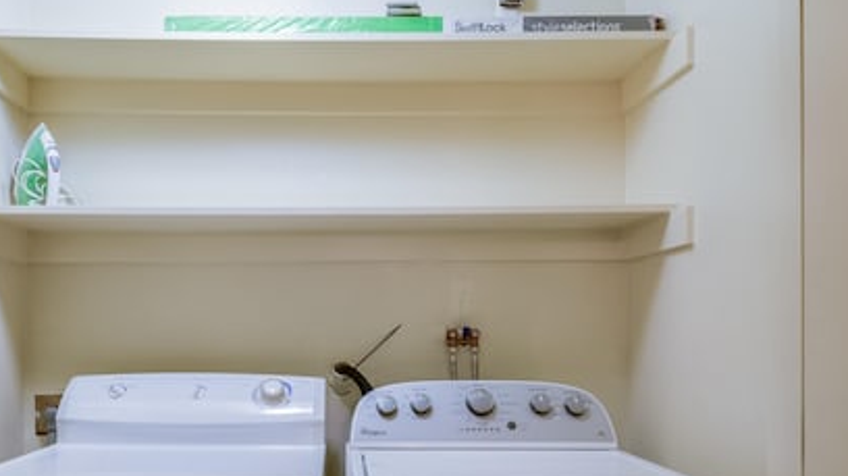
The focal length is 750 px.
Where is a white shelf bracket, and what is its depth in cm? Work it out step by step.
Position in the image: (659, 69)
Edges: (622, 104), (695, 36)
Size in pixels = √((695 − 622)² + (104 − 36)²) = 100 px
Physical size ≈ 23.3 cm
Distance = focal length × physical size / size in pixels = 750 × 23.3 / 100 = 174.8 cm
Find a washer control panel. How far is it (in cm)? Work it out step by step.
Position in the image: (483, 414)
Edges: (354, 412), (612, 420)
Size in pixels = √((612 − 354)² + (420 − 412)²) = 258 px
Physical size ≈ 60.1 cm
Distance = focal length × physical size / size in pixels = 750 × 60.1 / 258 = 174.7 cm
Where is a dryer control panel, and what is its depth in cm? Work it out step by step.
Position in the image: (192, 410)
Edges: (59, 410), (325, 408)
Size in pixels = √((325 − 59)² + (410 − 408)²) = 266 px
Physical size ≈ 62.9 cm
Distance = focal length × physical size / size in pixels = 750 × 62.9 / 266 = 177.3 cm
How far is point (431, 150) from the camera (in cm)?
202.2
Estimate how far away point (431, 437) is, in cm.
174.4
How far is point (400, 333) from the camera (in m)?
2.006
